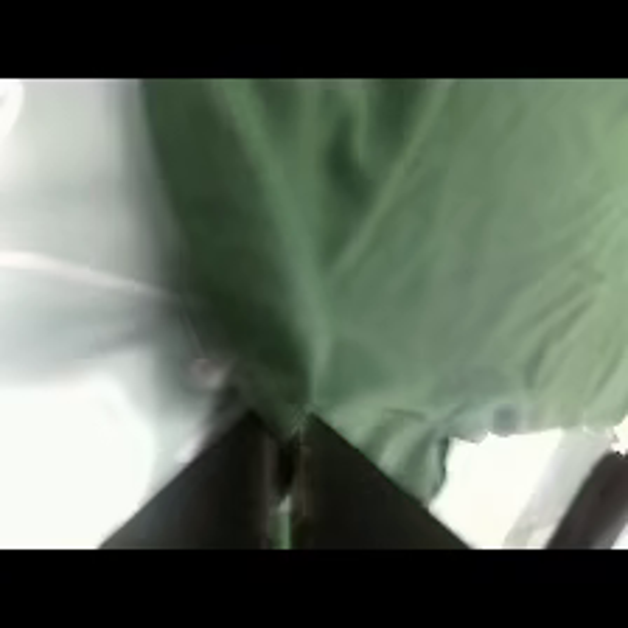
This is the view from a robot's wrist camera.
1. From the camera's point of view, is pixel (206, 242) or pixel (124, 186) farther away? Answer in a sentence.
It would be pixel (206, 242).
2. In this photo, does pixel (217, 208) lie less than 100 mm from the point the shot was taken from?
No.
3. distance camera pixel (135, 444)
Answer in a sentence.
It's about 174 mm away.
